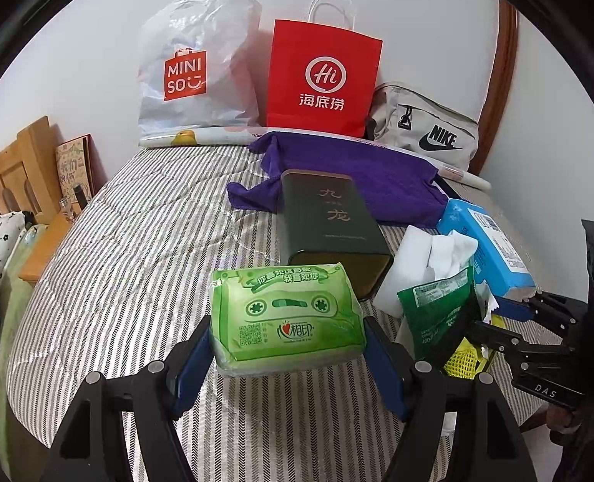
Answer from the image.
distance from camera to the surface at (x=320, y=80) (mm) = 408
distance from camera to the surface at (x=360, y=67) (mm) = 390
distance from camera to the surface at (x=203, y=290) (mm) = 189
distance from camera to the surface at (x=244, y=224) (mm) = 260
